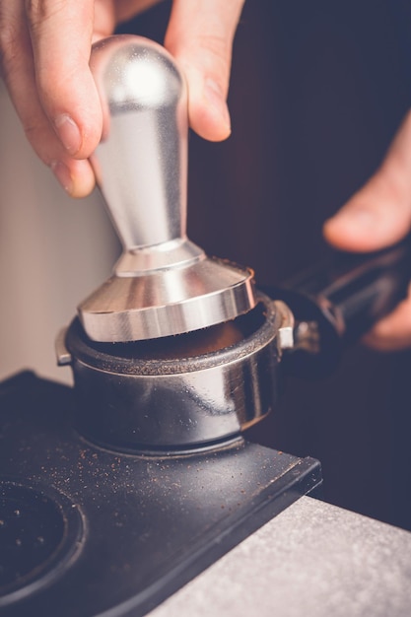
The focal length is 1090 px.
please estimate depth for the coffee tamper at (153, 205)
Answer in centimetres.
34.5 centimetres
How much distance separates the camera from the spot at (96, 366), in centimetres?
33.9 centimetres
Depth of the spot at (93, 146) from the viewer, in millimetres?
331 millimetres
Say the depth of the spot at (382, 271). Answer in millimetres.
456 millimetres
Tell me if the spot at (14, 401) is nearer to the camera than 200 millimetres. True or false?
false
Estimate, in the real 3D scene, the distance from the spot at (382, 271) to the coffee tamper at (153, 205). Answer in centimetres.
14.4 centimetres
